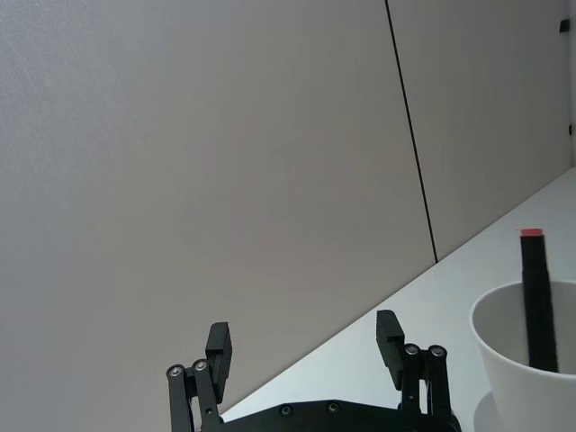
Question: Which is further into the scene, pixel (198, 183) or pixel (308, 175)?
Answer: Pixel (308, 175)

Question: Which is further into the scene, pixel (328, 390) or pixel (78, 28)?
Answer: Pixel (328, 390)

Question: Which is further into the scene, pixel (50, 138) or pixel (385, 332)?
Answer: Pixel (50, 138)

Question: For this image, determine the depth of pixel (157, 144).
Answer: 306 mm

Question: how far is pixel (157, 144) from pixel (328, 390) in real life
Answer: 286 mm

